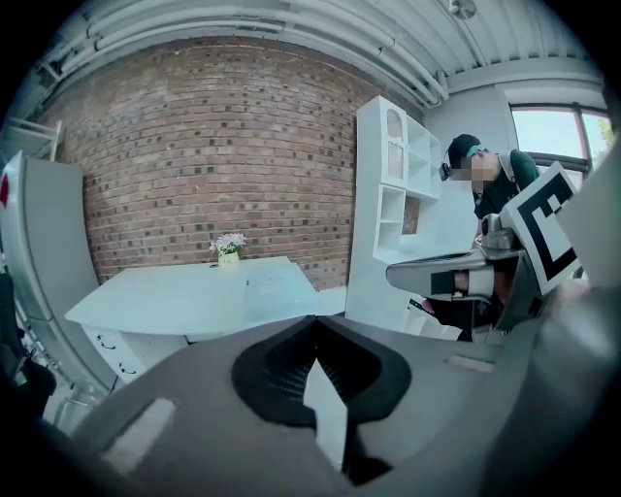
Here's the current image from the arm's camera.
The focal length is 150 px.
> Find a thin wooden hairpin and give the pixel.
Not in view
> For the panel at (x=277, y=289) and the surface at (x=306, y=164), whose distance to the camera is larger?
The surface at (x=306, y=164)
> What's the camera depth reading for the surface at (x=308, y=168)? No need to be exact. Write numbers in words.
Ninety-five centimetres
